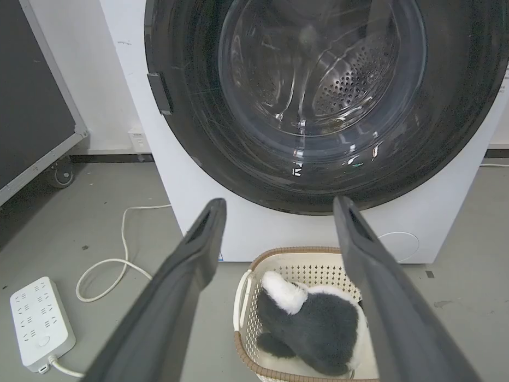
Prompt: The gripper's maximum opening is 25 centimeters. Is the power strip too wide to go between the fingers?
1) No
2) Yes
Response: 1)

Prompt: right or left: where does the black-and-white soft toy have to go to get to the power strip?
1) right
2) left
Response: 2)

